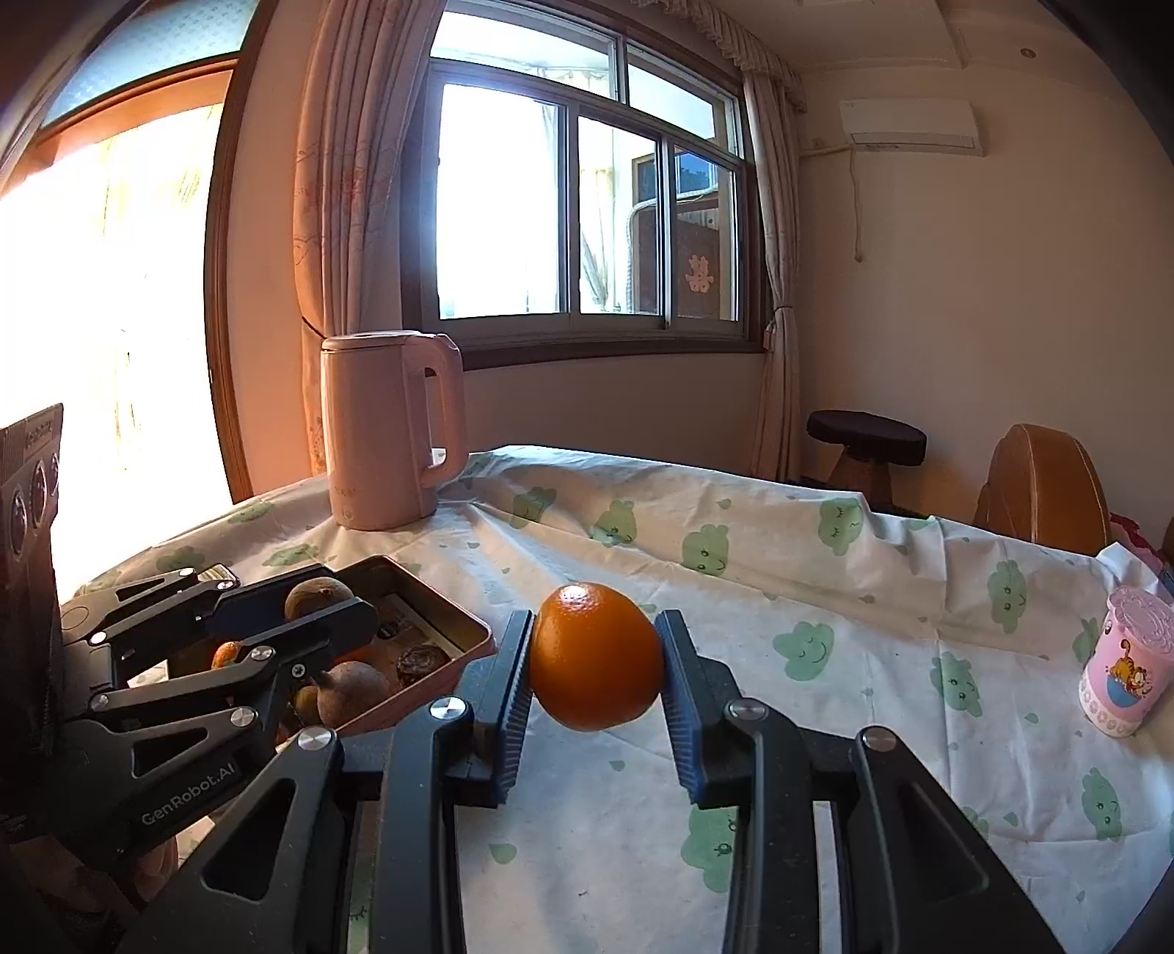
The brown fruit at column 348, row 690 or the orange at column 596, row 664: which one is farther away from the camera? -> The brown fruit
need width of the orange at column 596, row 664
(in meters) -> 0.031 meters
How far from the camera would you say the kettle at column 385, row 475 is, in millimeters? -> 459 millimeters
